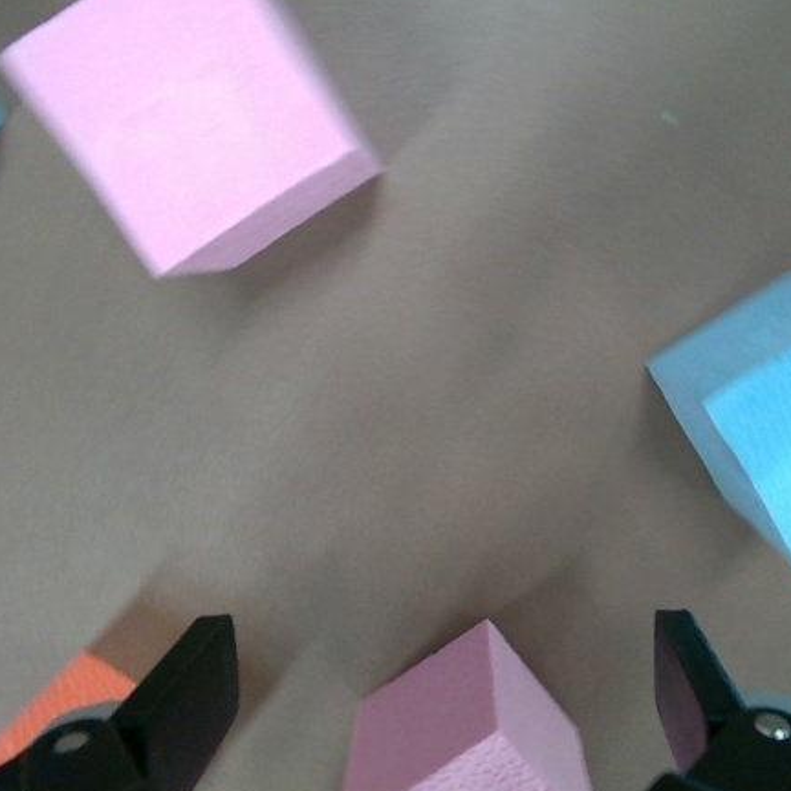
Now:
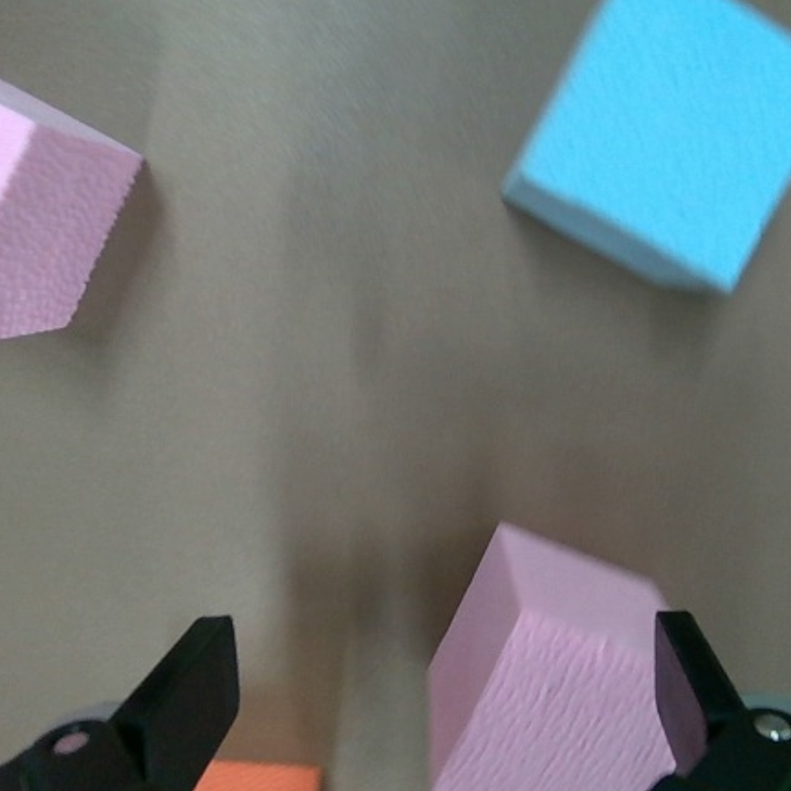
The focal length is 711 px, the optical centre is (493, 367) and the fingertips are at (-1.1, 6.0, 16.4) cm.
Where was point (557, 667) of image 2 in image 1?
[498, 788]
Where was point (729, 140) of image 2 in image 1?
out of view
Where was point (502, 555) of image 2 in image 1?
[487, 657]
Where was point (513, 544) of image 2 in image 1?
[496, 650]
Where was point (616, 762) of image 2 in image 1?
out of view
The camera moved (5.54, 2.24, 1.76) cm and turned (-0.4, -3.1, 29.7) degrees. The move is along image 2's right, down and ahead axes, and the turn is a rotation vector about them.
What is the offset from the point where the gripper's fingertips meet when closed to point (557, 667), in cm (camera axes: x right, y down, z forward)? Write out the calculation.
In image 1: (498, 788)
Lens distortion: small
With the camera's turn undone = (498, 788) rotated by (0.4, 3.1, -29.7) degrees = (743, 718)
Shift in x = 743 - 557 = 186 px
Pixels from centre = 743 - 493 = 250 px
Depth = (focal length * move right - pixels from centre * move ahead) / shift = (711 * 5.54 - 250 * 1.76) / 186 = (3938.94 - 440) / 186 = 3498.94 / 186 = 18.8 cm
Right of the camera = (x - centre x) * depth / focal length = (557 - 493) * 18.8 / 711 = 1.7 cm
Down from the camera = (y - centre y) * depth / focal length = (667 - 367) * 18.8 / 711 = 7.9 cm
Offset = (right, down, depth) - fingertips = (1.7, 7.9, 18.8) - (-1.1, 6.0, 16.4) = (2.8, 1.9, 2.4) cm
Between the fingers? no
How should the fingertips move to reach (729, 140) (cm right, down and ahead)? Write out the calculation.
In image 1: out of view, so can't triangulate
Depth by eye ≈ 16.9 cm
Right of the camera = (x - centre x) * depth / focal length = (729 - 493) * 16.9 / 711 = 5.6 cm
Down from the camera = (y - centre y) * depth / focal length = (140 - 367) * 16.9 / 711 = -5.4 cm
Offset = (right, down, depth) - fingertips = (5.6, -5.4, 16.9) - (-1.1, 6.0, 16.4) = (6.7, -11.4, 0.5) cm
Between the fingers? no
